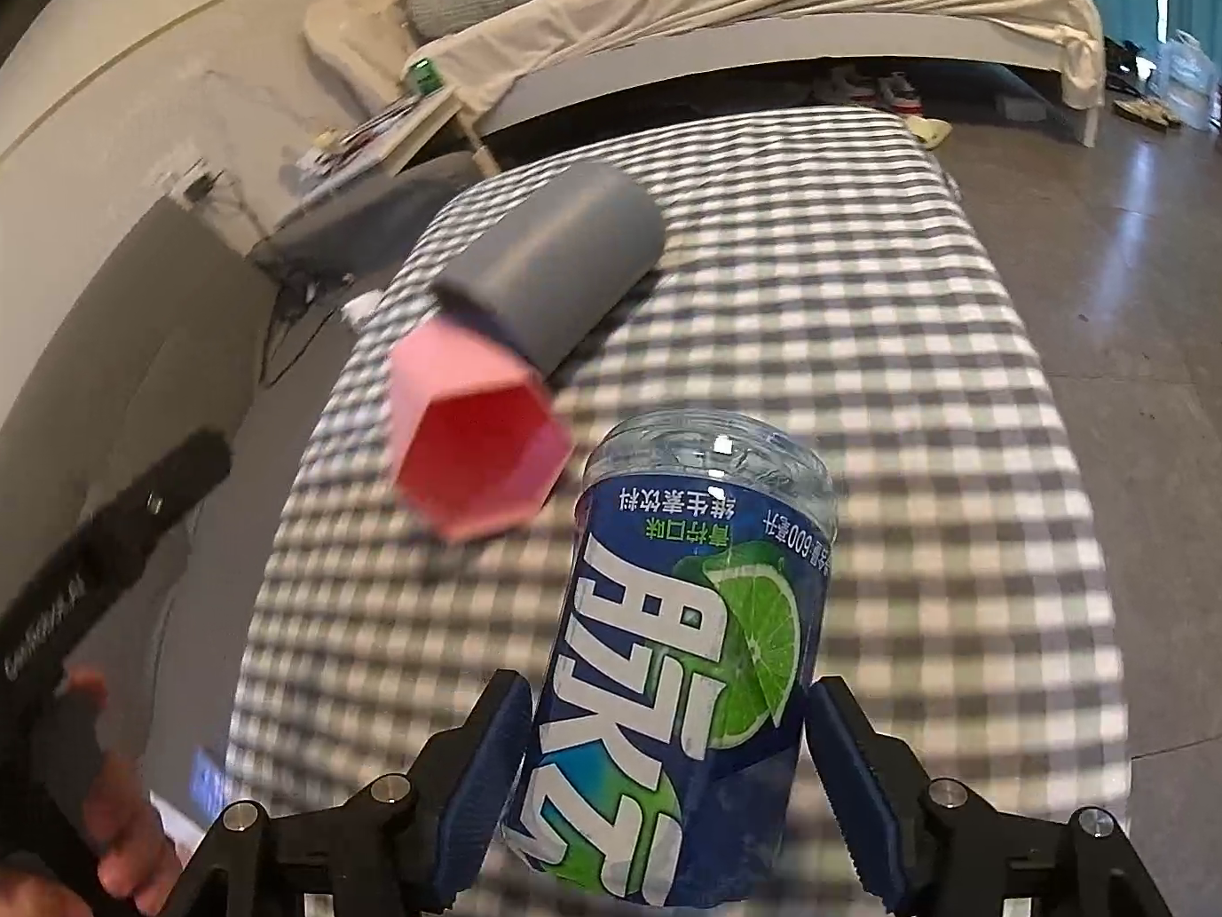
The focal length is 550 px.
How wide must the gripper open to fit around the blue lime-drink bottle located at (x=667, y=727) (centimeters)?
About 4.9 centimeters.
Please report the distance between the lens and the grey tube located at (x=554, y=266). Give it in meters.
About 0.204 meters.
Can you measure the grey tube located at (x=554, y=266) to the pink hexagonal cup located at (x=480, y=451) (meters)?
About 0.085 meters.
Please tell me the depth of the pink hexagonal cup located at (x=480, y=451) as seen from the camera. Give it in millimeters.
About 191 millimeters.
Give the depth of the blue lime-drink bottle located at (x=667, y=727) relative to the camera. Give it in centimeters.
About 9.4 centimeters.
